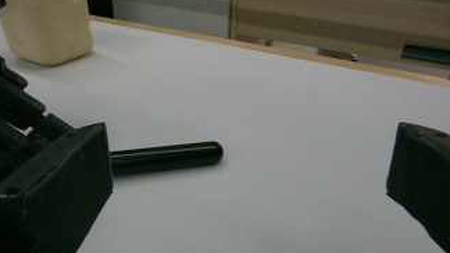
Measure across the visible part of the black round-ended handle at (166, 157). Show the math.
Real size ≈ 1.8 cm
Endpoints: (166, 146), (168, 170)
Apparent size = √((168 - 166)² + (170 - 146)²) = 24 px
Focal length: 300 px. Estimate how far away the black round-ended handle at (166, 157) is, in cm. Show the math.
Distance = focal length · real size / apparent size = 300 · 1.8 / 24 = 22.5 cm
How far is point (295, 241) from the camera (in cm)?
17.2
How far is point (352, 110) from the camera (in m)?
0.309
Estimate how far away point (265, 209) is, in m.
0.192
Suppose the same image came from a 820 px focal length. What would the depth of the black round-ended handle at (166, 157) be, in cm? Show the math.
Distance = focal length · real size / apparent size = 820 · 1.8 / 24 = 61.5 cm
